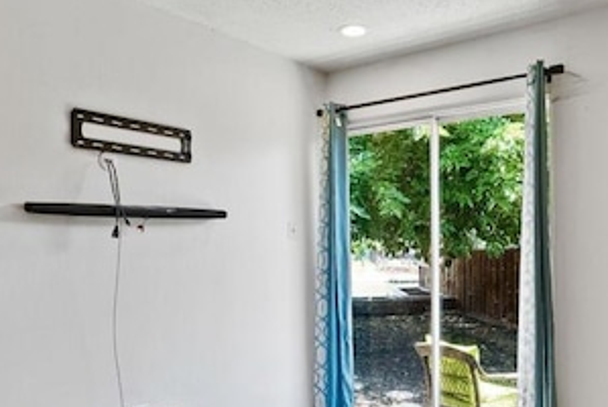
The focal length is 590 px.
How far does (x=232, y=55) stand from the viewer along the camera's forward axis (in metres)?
3.71

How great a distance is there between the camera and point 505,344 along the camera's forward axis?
11.8 feet

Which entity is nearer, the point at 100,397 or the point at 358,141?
the point at 100,397

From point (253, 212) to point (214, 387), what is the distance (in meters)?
1.10

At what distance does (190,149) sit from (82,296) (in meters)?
1.02

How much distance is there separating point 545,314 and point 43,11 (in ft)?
9.53

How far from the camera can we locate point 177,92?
3.35 m

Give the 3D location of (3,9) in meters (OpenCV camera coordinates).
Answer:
(-1.28, -0.82, 2.63)

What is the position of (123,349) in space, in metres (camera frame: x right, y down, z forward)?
(-0.91, 0.73, 2.94)

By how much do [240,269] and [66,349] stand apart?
1.21 meters

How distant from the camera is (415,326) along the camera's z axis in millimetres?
4001

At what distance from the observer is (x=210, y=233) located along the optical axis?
348 centimetres

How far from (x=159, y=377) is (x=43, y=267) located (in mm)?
866

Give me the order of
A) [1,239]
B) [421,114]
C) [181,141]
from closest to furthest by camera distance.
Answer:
[1,239]
[181,141]
[421,114]

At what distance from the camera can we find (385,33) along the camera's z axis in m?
3.62

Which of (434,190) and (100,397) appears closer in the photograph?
(100,397)

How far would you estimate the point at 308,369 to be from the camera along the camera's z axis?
4101mm

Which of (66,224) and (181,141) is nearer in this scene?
(66,224)

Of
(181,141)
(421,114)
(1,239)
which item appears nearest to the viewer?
(1,239)

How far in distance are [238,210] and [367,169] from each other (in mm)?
1100

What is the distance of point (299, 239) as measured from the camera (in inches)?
163

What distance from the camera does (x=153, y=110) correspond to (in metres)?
3.20

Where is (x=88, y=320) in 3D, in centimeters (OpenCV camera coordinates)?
(-103, 56, 282)
